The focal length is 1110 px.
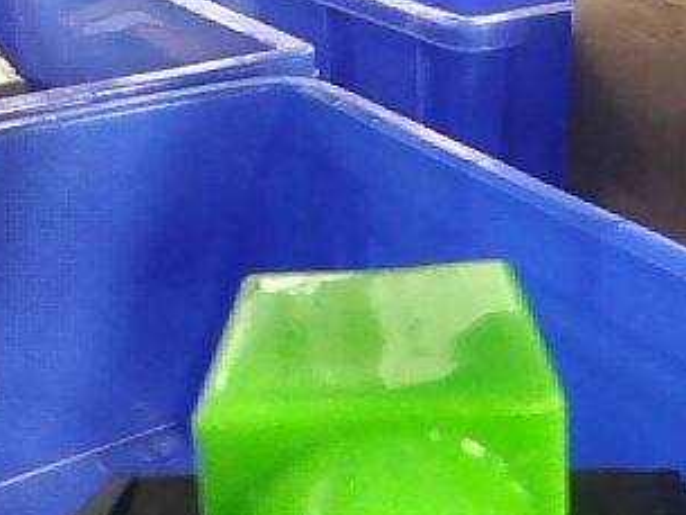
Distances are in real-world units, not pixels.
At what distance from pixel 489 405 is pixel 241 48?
479mm

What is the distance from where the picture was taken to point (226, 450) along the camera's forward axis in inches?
3.56

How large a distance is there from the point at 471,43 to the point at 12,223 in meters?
0.28

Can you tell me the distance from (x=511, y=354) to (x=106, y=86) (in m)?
0.40

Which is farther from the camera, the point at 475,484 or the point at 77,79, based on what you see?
the point at 77,79

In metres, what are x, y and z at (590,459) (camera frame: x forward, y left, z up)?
(0.379, -0.085, -0.069)

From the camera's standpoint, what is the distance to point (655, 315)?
0.34m

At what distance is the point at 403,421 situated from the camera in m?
0.09

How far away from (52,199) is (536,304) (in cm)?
19.7

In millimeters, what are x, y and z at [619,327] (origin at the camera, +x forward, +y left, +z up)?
(352, -88, -22)

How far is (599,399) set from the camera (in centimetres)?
36.5

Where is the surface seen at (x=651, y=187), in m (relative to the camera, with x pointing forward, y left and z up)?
(0.583, -0.163, 0.037)

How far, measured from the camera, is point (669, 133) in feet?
1.84

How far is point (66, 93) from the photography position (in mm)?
459

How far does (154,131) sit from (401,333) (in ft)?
1.24

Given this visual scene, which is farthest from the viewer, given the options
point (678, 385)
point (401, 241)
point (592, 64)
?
point (592, 64)

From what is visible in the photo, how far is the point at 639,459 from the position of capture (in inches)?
14.08

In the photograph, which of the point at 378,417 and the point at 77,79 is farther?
the point at 77,79

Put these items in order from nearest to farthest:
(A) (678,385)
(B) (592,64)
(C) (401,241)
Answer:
(A) (678,385) → (C) (401,241) → (B) (592,64)

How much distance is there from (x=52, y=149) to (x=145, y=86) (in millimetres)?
52

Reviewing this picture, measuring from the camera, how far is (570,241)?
1.194 ft

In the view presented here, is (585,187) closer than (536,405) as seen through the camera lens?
No

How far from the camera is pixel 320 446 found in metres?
0.09
